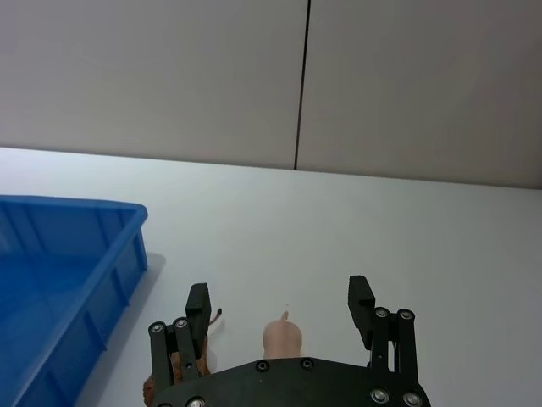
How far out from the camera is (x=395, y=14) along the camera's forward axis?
0.444 metres

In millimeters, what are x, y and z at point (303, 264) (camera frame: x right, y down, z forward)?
(39, 70, 389)

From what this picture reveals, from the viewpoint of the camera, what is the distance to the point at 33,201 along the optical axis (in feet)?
1.117

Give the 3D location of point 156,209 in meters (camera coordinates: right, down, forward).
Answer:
(-0.160, 0.007, 0.469)

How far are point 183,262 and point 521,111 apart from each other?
52.4 centimetres

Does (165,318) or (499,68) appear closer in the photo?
(165,318)

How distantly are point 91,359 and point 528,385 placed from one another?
14.15 inches

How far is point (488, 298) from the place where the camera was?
352 mm

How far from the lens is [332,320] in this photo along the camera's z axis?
32.3cm

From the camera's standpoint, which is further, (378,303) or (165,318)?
(378,303)

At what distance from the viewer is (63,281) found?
1.132ft

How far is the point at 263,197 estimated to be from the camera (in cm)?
50.4

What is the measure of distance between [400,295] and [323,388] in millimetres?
281

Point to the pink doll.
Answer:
[283, 339]

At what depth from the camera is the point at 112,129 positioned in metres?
0.578

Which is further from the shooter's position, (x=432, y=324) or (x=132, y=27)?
(x=132, y=27)

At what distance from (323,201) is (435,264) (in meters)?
0.175

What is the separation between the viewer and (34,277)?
34.8 cm
